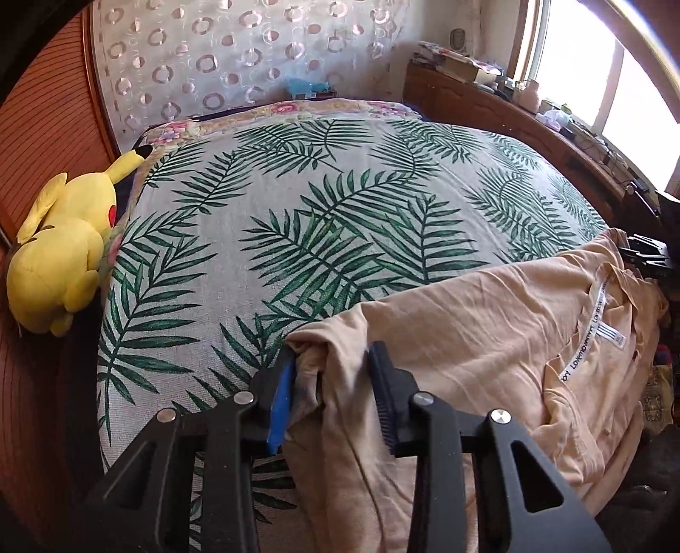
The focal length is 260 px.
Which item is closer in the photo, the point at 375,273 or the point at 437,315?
the point at 437,315

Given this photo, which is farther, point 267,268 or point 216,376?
point 267,268

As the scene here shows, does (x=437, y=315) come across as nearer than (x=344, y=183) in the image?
Yes

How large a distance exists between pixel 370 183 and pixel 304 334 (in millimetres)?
156

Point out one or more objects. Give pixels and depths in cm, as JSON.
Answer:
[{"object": "peach shirt", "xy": [488, 323], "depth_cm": 12.6}]

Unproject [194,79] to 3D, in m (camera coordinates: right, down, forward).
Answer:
(-0.951, -1.420, 1.193)

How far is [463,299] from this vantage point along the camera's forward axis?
132mm

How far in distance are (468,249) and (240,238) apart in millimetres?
164

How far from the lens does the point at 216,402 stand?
0.361ft

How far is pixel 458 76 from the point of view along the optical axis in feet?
4.010

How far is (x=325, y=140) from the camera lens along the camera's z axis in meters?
0.261

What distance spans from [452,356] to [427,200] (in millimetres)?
143

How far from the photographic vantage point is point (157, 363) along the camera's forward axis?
0.383 feet

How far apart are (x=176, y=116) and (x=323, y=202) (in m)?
1.986

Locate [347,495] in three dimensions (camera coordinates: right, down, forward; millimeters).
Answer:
(6, 82, 78)

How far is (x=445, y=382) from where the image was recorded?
0.356 feet

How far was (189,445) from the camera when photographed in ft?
0.197

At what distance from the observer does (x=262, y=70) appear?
1.342 m
